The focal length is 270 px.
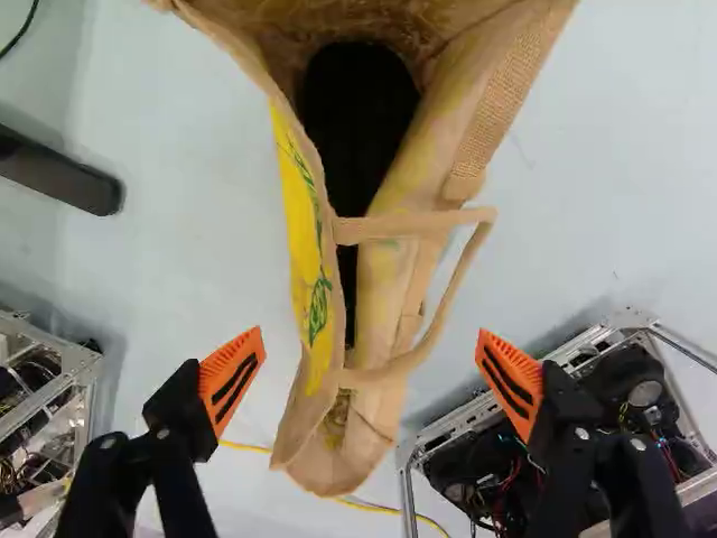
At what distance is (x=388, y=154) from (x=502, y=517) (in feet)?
2.262

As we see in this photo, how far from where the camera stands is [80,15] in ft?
1.147

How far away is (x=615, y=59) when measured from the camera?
1.214 ft

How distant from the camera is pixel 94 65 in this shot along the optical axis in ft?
1.226

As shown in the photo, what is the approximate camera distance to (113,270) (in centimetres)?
49.4

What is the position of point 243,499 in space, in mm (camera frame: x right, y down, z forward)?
(-358, 630, 764)

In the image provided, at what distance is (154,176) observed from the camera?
1.417 ft

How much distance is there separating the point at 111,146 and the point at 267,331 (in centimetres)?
39.3

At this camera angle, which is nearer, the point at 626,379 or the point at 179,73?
the point at 179,73

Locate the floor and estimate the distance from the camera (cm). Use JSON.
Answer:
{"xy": [168, 269], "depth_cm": 49.2}

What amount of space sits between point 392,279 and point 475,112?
0.132 m

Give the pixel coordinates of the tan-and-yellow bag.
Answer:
[300,224]

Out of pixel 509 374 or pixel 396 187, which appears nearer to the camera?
pixel 509 374

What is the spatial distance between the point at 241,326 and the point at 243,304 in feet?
0.172

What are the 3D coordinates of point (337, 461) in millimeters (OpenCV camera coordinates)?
(-36, 214, 317)

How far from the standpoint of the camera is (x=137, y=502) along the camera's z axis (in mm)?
103

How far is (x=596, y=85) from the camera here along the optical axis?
38.3 cm

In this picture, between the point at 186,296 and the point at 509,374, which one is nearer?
the point at 509,374

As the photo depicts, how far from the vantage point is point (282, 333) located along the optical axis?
1.785ft
